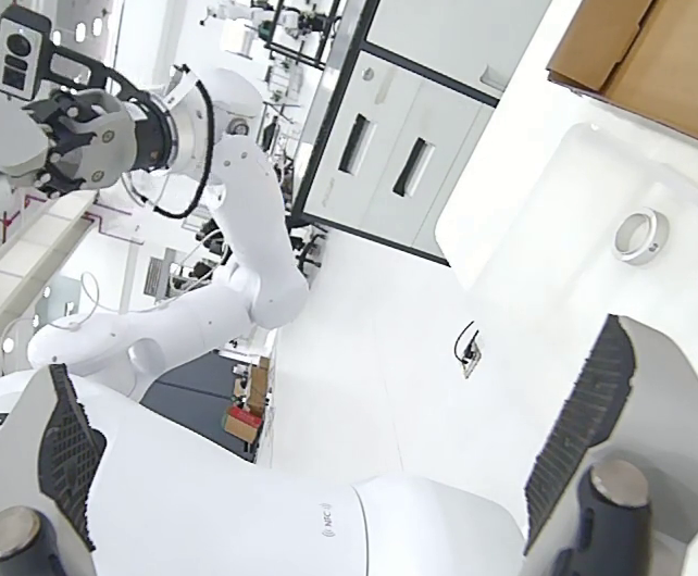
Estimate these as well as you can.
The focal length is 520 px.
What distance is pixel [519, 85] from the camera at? roughly 0.80 meters
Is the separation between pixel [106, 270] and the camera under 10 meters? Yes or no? yes
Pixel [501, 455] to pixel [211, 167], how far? roughly 1.54 meters
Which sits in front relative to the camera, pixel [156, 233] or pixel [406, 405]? pixel [406, 405]
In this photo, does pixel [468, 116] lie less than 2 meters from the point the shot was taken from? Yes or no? yes
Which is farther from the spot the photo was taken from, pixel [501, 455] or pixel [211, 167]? pixel [501, 455]
